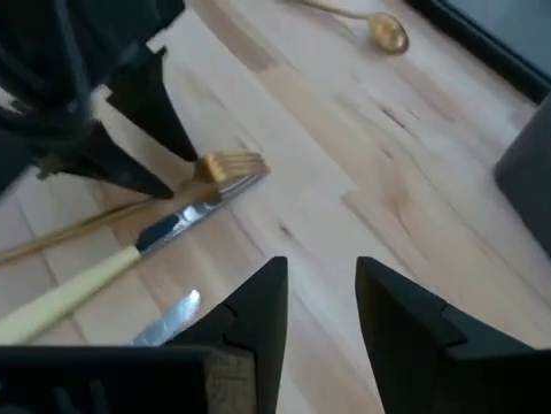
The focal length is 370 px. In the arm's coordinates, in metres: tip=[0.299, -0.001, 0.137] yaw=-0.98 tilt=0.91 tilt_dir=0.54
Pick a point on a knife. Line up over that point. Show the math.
Knife: pixel (24, 323)
Going straight down, the gripper lands at: (292, 358)
Offset right in the picture ≈ -0.164 m
Offset up in the picture ≈ 0.015 m
Picture right, in the arm's axes = (cos(yaw), sin(yaw)) = (cos(-0.98), sin(-0.98)) = (0.557, -0.830)
Picture up, in the arm's axes = (-sin(yaw), cos(yaw)) = (0.830, 0.557)
Move = offset right · picture right + offset up · picture up = -0.164 · (0.557, -0.830) + 0.015 · (0.830, 0.557) = (-0.079, 0.144) m
New position = tip + move = (0.299, -0.001) + (-0.079, 0.144) = (0.220, 0.143) m
Length of the move = √((-0.079)² + 0.144²) = 0.164 m
Lined up before moving (within 0.02 m)? 0.164 ≥ 0.02, so no
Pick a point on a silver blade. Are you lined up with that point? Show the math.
Silver blade: pixel (162, 329)
Going straight down, the gripper lands at: (292, 358)
Offset right in the picture ≈ -0.081 m
Offset up in the picture ≈ 0.015 m
Picture right, in the arm's axes = (cos(yaw), sin(yaw)) = (cos(-0.98), sin(-0.98)) = (0.557, -0.830)
Picture up, in the arm's axes = (-sin(yaw), cos(yaw)) = (0.830, 0.557)
Move = offset right · picture right + offset up · picture up = -0.081 · (0.557, -0.830) + 0.015 · (0.830, 0.557) = (-0.033, 0.076) m
New position = tip + move = (0.299, -0.001) + (-0.033, 0.076) = (0.266, 0.075) m
Length of the move = √((-0.033)² + 0.076²) = 0.083 m
Lined up (within 0.02 m)? 0.083 ≥ 0.02, so no
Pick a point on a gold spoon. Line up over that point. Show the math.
Gold spoon: pixel (389, 35)
Going straight down, the gripper lands at: (292, 358)
Offset right in the picture ≈ 0.100 m
Offset up in the picture ≈ 0.317 m
Picture right, in the arm's axes = (cos(yaw), sin(yaw)) = (cos(-0.98), sin(-0.98)) = (0.557, -0.830)
Picture up, in the arm's axes = (-sin(yaw), cos(yaw)) = (0.830, 0.557)
Move = offset right · picture right + offset up · picture up = 0.100 · (0.557, -0.830) + 0.317 · (0.830, 0.557) = (0.319, 0.094) m
New position = tip + move = (0.299, -0.001) + (0.319, 0.094) = (0.618, 0.093) m
Length of the move = √(0.319² + 0.094²) = 0.333 m
Lined up before moving (within 0.02 m)? 0.333 ≥ 0.02, so no
